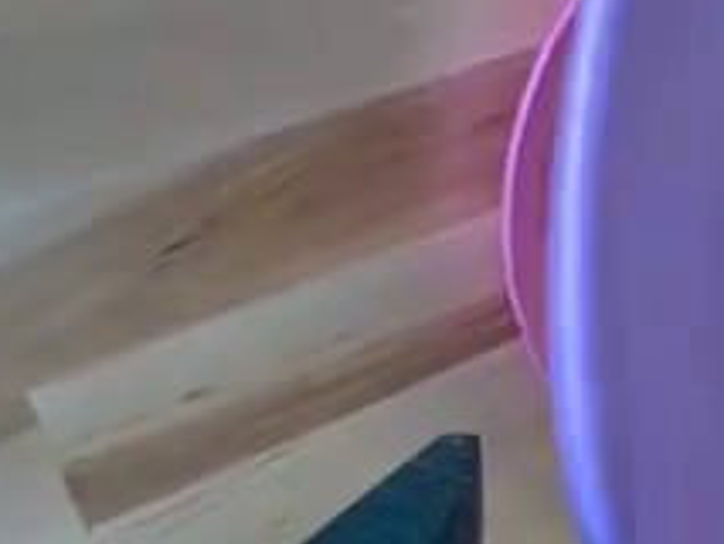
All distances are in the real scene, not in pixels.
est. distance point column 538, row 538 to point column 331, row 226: 138 millimeters
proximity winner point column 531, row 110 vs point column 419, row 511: point column 419, row 511
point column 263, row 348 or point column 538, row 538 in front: point column 263, row 348
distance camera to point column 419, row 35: 323 millimeters
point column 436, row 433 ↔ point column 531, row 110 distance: 108 millimeters
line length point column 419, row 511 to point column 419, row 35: 253 millimeters
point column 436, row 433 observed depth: 353 millimeters
